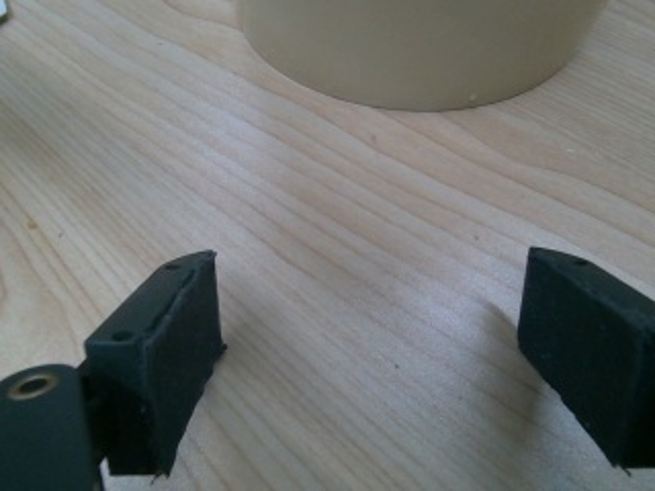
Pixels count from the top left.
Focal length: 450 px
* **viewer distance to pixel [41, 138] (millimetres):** 138
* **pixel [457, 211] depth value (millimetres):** 123
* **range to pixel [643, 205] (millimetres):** 123
